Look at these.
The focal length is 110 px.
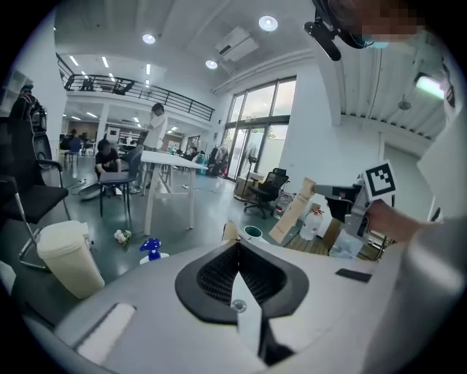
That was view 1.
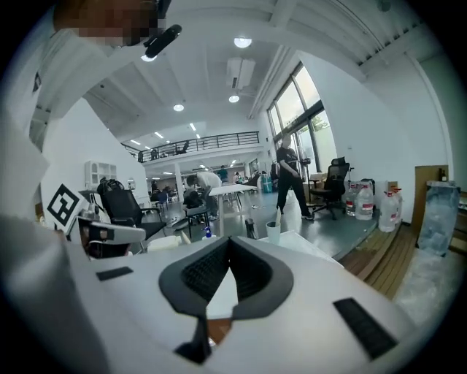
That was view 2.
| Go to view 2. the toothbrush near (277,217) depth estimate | 0.6 m. |
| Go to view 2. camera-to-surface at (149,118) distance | 5.1 m. |
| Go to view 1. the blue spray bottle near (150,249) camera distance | 0.2 m. |
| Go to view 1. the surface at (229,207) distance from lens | 2.2 m. |
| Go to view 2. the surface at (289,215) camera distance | 2.0 m. |
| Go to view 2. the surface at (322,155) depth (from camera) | 2.7 m. |
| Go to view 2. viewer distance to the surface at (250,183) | 5.6 m. |
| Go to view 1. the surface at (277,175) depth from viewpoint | 2.5 m. |
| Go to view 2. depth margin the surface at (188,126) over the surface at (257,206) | 3.1 m. |
